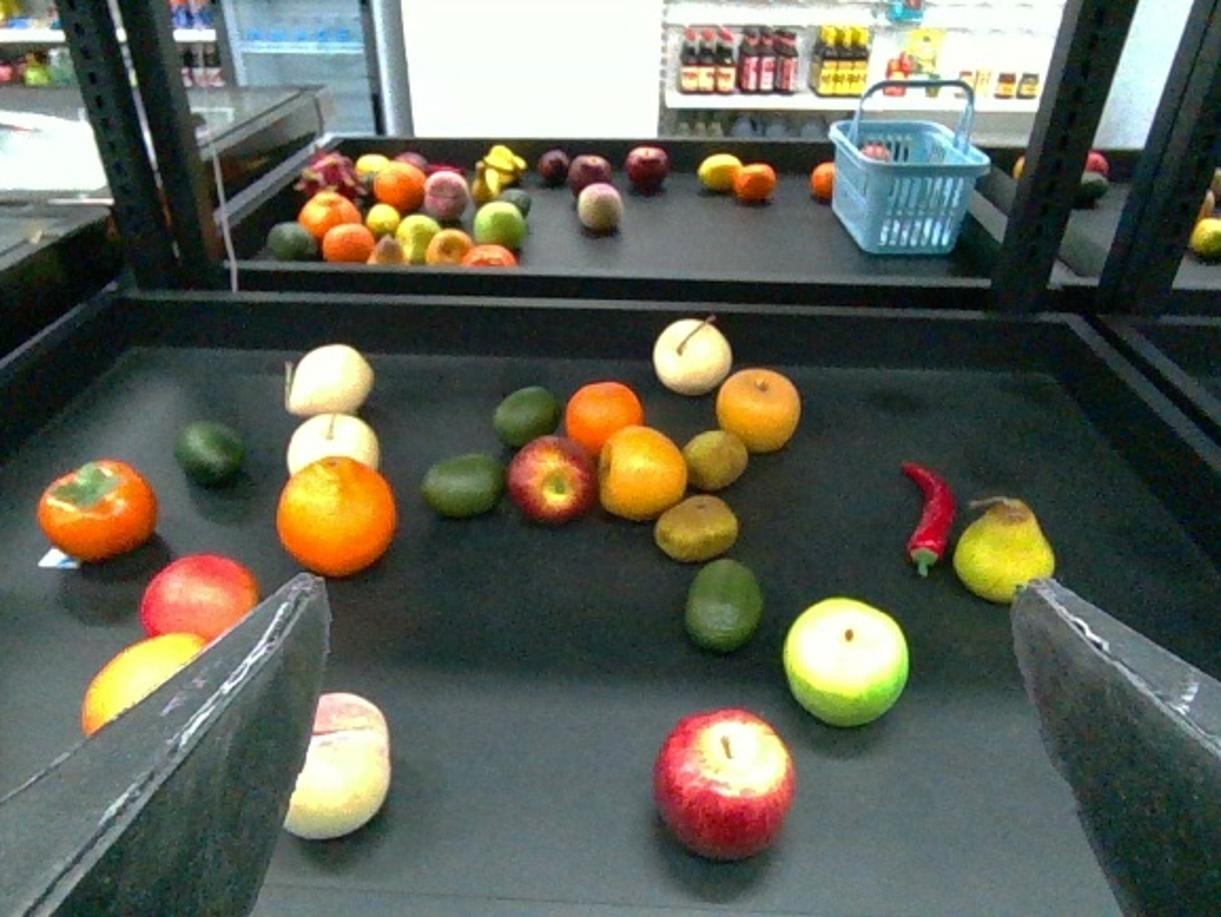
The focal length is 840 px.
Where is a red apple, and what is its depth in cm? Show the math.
Pixel: (723, 778)
Opposite edges: (697, 854), (750, 713)
Span in the image = √((750 - 697)² + (854 - 713)²) = 151 px
Actual span ≈ 8.7 cm
Depth = focal length · actual span / span in the image = 840 · 8.7 / 151 = 48.4 cm
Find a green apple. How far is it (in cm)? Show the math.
Pixel: (848, 660)
Opposite edges: (786, 633), (903, 692)
Span in the image = √((903 - 786)² + (692 - 633)²) = 131 px
Actual span ≈ 8.6 cm
Depth = focal length · actual span / span in the image = 840 · 8.6 / 131 = 55.1 cm
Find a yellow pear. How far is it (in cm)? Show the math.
Pixel: (1002, 548)
Opposite edges: (953, 571), (1040, 527)
Span in the image = √((1040 - 953)² + (571 - 527)²) = 97 px
Actual span ≈ 7.8 cm
Depth = focal length · actual span / span in the image = 840 · 7.8 / 97 = 67.5 cm
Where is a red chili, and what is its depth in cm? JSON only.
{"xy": [932, 512], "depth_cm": 76.4}
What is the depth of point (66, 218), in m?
1.106
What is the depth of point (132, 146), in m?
1.016
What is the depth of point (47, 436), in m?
0.918
